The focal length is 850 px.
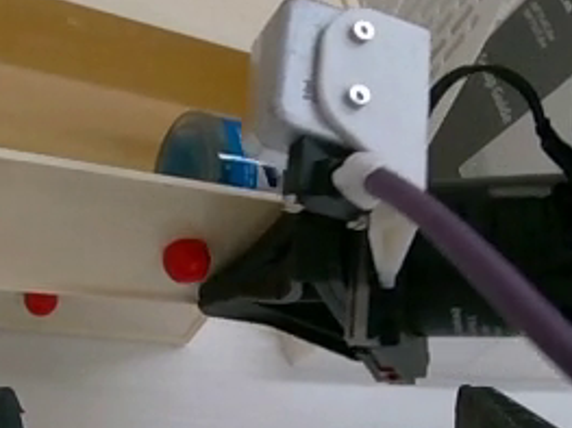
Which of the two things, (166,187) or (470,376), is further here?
(470,376)

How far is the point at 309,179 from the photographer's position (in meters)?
0.22

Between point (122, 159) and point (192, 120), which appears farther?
point (122, 159)

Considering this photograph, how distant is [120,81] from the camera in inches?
14.94

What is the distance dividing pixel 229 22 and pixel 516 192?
0.558ft

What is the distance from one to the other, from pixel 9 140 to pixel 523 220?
0.23 m

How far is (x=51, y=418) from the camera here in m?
0.48

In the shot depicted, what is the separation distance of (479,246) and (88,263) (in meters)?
0.18

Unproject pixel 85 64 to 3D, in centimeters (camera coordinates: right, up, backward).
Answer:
(-8.5, 6.3, -36.7)

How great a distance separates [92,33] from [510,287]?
0.733 ft

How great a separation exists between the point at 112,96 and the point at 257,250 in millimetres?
107

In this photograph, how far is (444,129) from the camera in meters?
0.70

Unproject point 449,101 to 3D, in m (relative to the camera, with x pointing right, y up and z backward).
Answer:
(0.119, 0.081, -0.640)

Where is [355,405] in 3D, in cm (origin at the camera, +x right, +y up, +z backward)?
(5.1, -14.1, -61.7)

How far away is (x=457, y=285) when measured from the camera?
27.3 centimetres

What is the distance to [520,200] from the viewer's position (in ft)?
0.90

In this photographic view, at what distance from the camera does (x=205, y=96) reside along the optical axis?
39.8 cm

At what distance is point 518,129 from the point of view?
639 millimetres

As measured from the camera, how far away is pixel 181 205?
31.8 centimetres

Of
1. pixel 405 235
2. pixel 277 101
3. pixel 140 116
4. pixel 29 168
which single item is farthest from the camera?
pixel 140 116

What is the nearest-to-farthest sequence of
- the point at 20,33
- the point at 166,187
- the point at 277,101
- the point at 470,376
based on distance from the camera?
the point at 277,101 → the point at 166,187 → the point at 20,33 → the point at 470,376

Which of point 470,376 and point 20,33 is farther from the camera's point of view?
point 470,376
